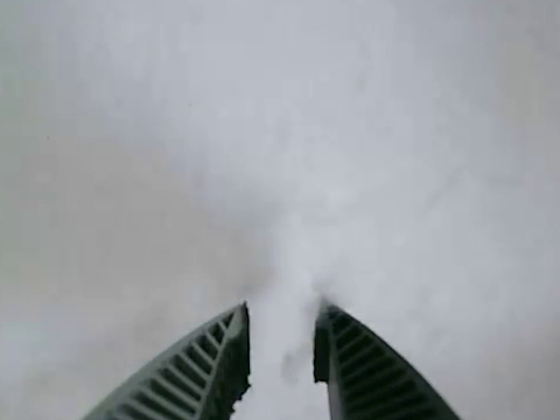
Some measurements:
* **the surface at (19, 335) range from camera (cm):** 14
* **sensor-to-surface at (404, 406) distance (cm):** 9
* **distance camera to the surface at (522, 368) (cm):** 14
